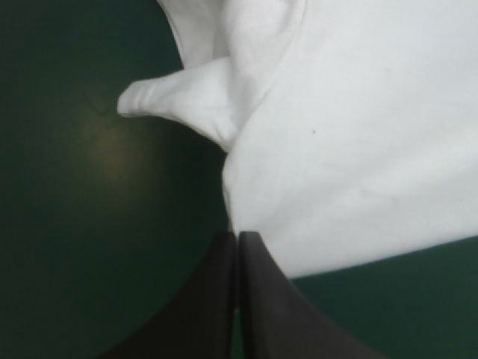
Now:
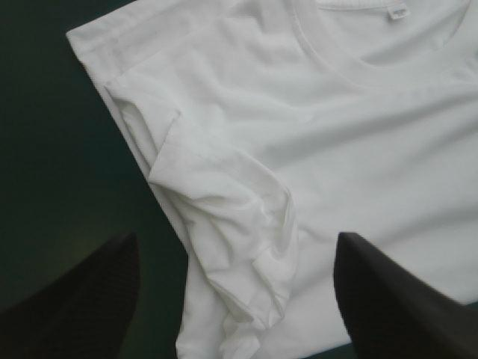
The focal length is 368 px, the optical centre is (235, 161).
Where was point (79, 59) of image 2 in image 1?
out of view
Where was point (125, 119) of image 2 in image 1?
out of view
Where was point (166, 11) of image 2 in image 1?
out of view
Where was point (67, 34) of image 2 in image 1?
out of view
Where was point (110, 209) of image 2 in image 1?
[143, 20]
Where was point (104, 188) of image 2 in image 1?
out of view
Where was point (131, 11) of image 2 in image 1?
out of view
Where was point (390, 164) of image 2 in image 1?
out of view
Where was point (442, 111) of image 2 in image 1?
out of view
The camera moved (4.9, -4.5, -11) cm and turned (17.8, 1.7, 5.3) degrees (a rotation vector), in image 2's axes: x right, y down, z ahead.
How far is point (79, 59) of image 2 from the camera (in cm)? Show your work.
Same point in image 1: out of view, so can't triangulate
Estimated depth ≈ 31.3 cm
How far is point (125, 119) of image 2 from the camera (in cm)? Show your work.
Same point in image 1: out of view, so can't triangulate
Estimated depth ≈ 30.2 cm
